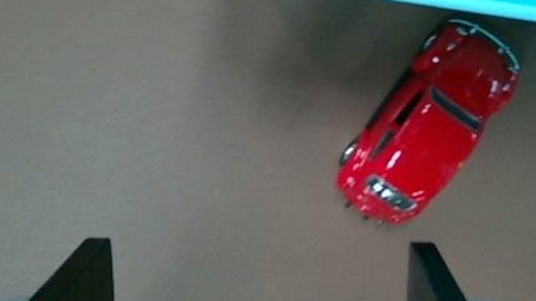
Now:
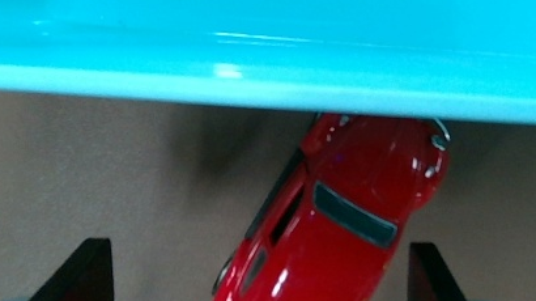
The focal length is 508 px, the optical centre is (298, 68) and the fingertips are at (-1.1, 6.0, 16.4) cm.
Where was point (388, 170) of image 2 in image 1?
[479, 83]
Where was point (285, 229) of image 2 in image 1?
[409, 114]
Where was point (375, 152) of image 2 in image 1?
[471, 70]
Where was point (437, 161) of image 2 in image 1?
[510, 81]
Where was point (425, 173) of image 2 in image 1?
[502, 88]
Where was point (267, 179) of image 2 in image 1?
[380, 92]
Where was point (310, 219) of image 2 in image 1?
[426, 109]
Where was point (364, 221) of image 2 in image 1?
[461, 114]
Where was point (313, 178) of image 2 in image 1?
[428, 83]
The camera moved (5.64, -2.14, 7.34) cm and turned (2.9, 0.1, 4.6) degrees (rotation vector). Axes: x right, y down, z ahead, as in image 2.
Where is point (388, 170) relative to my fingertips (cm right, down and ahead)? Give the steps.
Match in image 1: (479, 83)
Lens distortion: small
Corrected for the turn = (479, 83) rotated by (-2.9, -0.1, -4.6) degrees = (480, 94)
Parallax in x = 480 - 388 = 92 px
Pixels from centre = 480 - 298 = 182 px
Depth = (focal length · move right - pixels from centre · move ahead) / parallax = (508 · 5.64 - 182 · 7.34) / 92 = (2865.12 - 1335.88) / 92 = 1529.24 / 92 = 16.6 cm
Right of the camera = (x - centre x) · depth / focal length = (388 - 298) · 16.6 / 508 = 2.9 cm
Down from the camera = (y - centre y) · depth / focal length = (170 - 68) · 16.6 / 508 = 3.3 cm
Offset = (right, down, depth) - fingertips = (2.9, 3.3, 16.6) - (-1.1, 6.0, 16.4) = (4.0, -2.7, 0.2) cm
Between the fingers? no
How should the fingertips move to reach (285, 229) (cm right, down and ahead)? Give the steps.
Match in image 1: (409, 114)
Lens distortion: small
Corrected for the turn = (409, 114) rotated by (-2.9, -0.1, -4.6) degrees = (413, 131)
Parallax in x = 413 - 285 = 128 px
Pixels from centre = 413 - 298 = 115 px
Depth = (focal length · move right - pixels from centre · move ahead) / parallax = (508 · 5.64 - 115 · 7.34) / 128 = (2865.12 - 844.1) / 128 = 2021.02 / 128 = 15.8 cm
Right of the camera = (x - centre x) · depth / focal length = (285 - 298) · 15.8 / 508 = -0.4 cm
Down from the camera = (y - centre y) · depth / focal length = (229 - 68) · 15.8 / 508 = 5.0 cm
Offset = (right, down, depth) - fingertips = (-0.4, 5.0, 15.8) - (-1.1, 6.0, 16.4) = (0.7, -1.0, -0.6) cm
Between the fingers? yes
